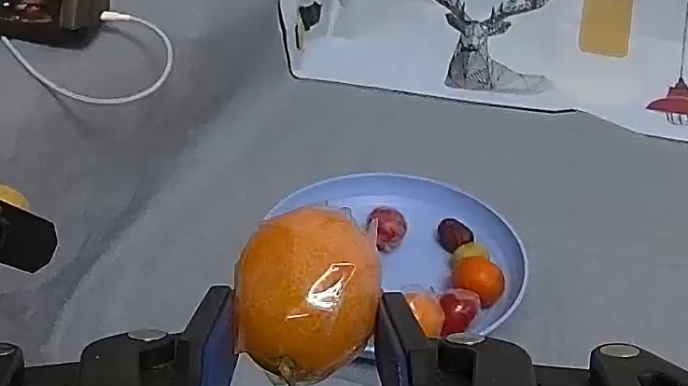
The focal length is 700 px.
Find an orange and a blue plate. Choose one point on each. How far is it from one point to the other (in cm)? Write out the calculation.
Orange: pixel (306, 268), depth ≈ 13.4 cm
Blue plate: pixel (420, 265), depth ≈ 51.1 cm
Gap across the image ≈ 10.5 cm
Depth gap = 51.1 − 13.4 = 37.7 cm
Total distance = √(gap across the image² + depth gap²) = √(10.5² + 37.7²) = 39.1 cm
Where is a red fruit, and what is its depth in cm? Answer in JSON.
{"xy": [456, 302], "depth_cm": 44.5}
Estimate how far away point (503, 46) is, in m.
0.795
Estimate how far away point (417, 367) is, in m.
0.102
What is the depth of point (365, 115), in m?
0.718
